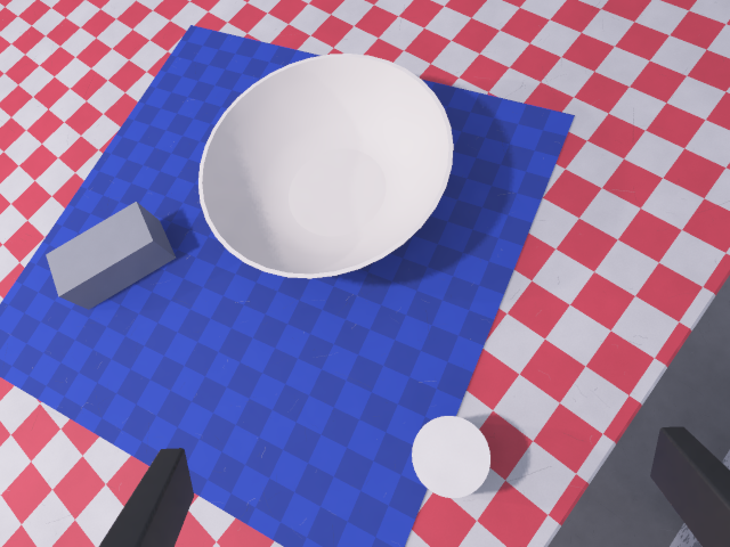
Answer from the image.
Operator: how far away is the cap near x=451, y=457 from the camera in this shot
Robot: 29.4 cm
Operator: how far away is the bowl near x=325, y=165 from the camera in this shot
Robot: 41.5 cm
Operator: how far away is the spot at x=91, y=327 from the camera in this shot
Robot: 40.5 cm
Operator: how far away is the spot at x=21, y=218 from the camera in this shot
Robot: 46.2 cm
Operator: how far away is the block near x=110, y=256 from the camera in this shot
Robot: 38.6 cm
Operator: how far away is the spot at x=186, y=211 from the camera in this shot
Robot: 42.9 cm
Operator: How far off is the spot at x=519, y=517 from whoever took this picture?
Robot: 30.4 cm
